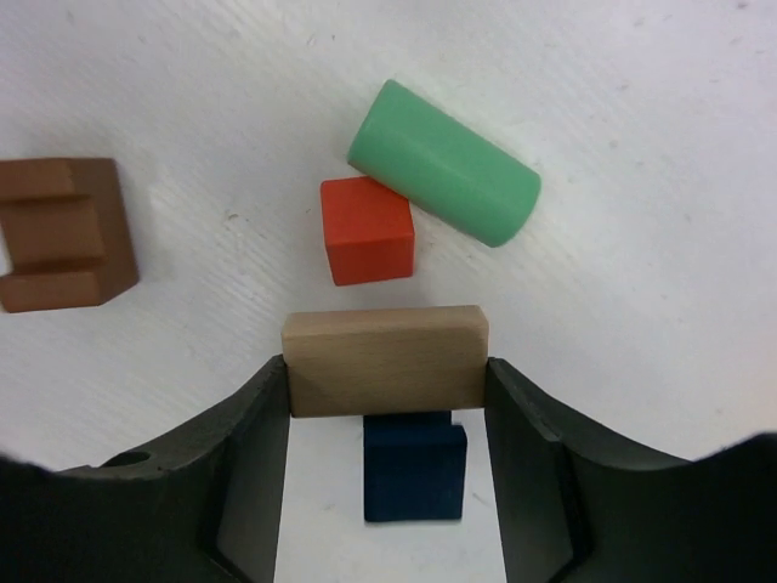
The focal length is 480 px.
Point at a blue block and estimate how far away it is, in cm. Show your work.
Location: (414, 465)
Edge pixels: (415, 413), (415, 520)
Size in the image = 520 - 413 = 107 px
Physical size ~ 3.0 cm
Distance = focal length * physical size / size in the image = 480 * 3.0 / 107 = 13.5 cm
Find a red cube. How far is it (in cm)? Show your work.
Location: (367, 228)
Edge pixels: (323, 234), (412, 224)
Size in the image = sqrt((412 - 323)**2 + (234 - 224)**2) = 90 px
Physical size ~ 3.0 cm
Distance = focal length * physical size / size in the image = 480 * 3.0 / 90 = 16.0 cm
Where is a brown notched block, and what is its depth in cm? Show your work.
Location: (61, 231)
Edge pixels: (69, 158), (69, 307)
Size in the image = 307 - 158 = 149 px
Physical size ~ 4.4 cm
Distance = focal length * physical size / size in the image = 480 * 4.4 / 149 = 14.2 cm
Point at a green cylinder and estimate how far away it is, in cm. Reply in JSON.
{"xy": [444, 162], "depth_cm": 14.3}
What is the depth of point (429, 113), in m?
0.142
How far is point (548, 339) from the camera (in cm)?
19.1
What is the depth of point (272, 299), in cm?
17.8
